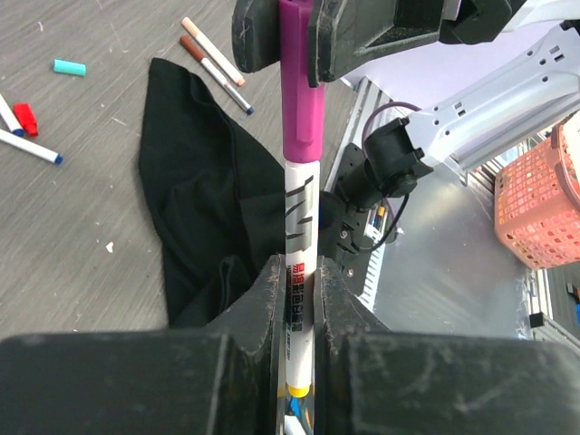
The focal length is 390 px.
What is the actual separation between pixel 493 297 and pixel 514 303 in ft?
0.22

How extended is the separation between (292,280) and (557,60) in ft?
1.40

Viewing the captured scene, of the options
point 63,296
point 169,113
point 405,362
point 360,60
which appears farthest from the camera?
point 169,113

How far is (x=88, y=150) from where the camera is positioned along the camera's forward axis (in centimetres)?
41.5

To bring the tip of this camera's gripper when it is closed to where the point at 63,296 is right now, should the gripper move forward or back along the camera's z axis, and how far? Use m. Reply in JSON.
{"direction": "forward", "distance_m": 0.197}

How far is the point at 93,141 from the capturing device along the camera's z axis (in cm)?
42.2

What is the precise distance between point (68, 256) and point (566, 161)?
0.82 meters

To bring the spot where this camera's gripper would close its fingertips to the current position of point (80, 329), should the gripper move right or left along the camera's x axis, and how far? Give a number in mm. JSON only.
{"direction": "left", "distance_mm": 184}

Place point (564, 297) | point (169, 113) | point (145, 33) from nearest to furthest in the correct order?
point (169, 113) < point (145, 33) < point (564, 297)

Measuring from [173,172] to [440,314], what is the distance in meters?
0.45

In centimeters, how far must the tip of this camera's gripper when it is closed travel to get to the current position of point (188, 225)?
29.6

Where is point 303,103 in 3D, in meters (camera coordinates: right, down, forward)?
(0.003, -0.027, 0.093)

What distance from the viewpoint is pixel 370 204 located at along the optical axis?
568 mm

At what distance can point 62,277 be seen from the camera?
35.2cm

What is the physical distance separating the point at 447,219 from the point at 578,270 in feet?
9.86

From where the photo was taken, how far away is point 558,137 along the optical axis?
0.77m

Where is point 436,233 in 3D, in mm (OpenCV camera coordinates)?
(262, 28, 692)

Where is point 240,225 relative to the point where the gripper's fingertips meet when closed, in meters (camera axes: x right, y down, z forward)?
(-0.056, -0.010, 0.279)

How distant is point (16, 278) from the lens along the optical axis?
1.095ft

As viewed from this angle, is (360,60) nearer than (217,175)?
Yes

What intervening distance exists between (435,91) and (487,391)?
2.700ft

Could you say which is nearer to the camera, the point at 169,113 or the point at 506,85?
the point at 506,85

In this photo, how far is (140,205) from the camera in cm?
42.0

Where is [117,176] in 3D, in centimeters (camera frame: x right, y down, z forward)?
(-18.2, -4.4, 41.9)

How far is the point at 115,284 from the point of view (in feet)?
1.23

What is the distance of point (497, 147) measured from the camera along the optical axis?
0.78m
